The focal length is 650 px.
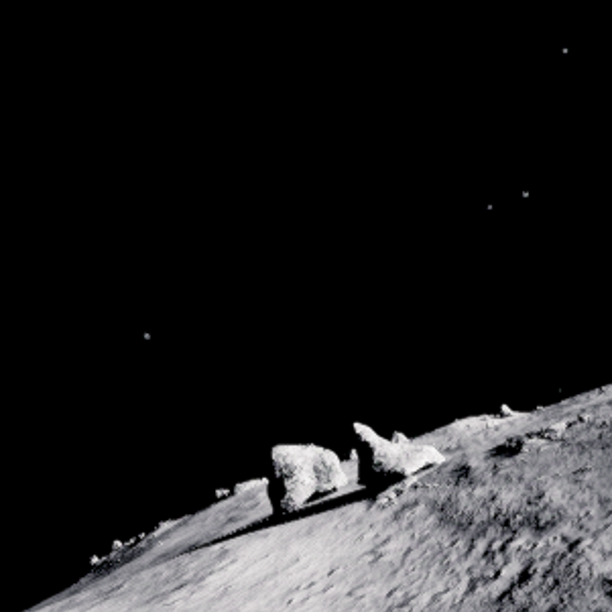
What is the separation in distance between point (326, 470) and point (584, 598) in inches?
1711

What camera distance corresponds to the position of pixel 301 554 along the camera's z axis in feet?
131

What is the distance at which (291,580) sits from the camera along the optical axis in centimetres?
3487

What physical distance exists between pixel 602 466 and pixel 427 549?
1093cm

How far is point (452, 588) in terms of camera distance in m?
25.5

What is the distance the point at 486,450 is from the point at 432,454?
4417 mm

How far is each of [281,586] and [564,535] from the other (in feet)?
51.6

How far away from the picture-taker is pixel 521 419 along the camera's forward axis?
6164cm

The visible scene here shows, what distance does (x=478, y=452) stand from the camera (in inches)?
1960

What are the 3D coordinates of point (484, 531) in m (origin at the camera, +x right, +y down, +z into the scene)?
(9.36, 11.96, 32.01)

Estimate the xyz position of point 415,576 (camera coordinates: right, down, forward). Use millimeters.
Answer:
(5276, 13099, 29142)

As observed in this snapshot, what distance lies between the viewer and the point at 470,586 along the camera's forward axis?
25.0 m

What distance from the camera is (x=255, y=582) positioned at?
36.5 meters

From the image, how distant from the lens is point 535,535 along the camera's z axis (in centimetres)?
2832

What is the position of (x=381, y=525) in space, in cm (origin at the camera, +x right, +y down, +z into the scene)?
(497, 1464, 4050)

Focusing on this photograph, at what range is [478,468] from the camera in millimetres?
45281
